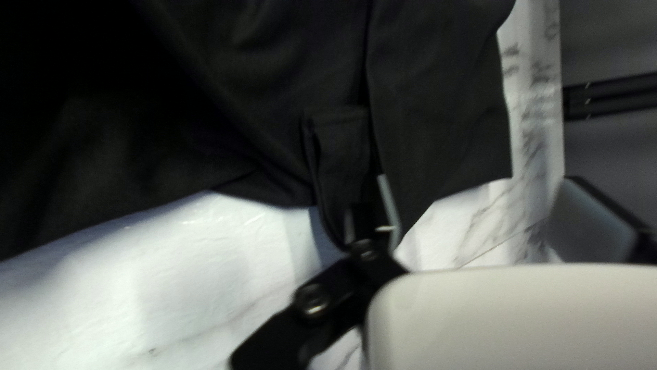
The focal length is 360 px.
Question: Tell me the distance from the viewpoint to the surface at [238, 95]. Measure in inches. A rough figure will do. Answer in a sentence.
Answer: The image puts the surface at [238, 95] at a depth of 6 in.

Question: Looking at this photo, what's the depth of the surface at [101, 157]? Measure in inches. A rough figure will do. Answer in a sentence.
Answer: The camera depth at the surface at [101, 157] is 5 in.

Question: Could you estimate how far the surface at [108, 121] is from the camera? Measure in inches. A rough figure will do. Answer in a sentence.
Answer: In camera coordinates, the surface at [108, 121] has a depth of 5 in.

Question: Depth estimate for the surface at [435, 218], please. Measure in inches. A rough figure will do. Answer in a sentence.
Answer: Seen from the camera, the surface at [435, 218] lies at a depth of 12 in.

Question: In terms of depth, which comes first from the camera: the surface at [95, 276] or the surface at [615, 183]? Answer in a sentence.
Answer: Comparing the surface at [95, 276] and the surface at [615, 183], the smaller distance from the camera belongs to the surface at [95, 276].

